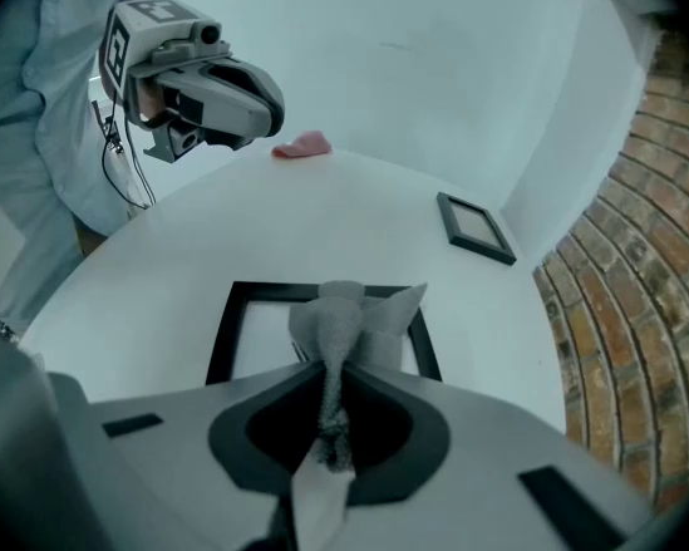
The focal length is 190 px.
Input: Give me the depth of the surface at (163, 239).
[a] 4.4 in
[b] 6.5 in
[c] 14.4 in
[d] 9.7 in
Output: b
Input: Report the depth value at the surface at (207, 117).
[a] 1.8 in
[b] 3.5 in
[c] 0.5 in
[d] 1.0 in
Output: b
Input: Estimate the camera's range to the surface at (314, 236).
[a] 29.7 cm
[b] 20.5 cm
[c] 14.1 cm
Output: b
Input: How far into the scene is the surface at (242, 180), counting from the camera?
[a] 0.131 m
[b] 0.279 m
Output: b
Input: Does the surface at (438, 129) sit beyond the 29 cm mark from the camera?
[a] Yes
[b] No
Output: a
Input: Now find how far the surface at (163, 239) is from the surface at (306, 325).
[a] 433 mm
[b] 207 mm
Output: b
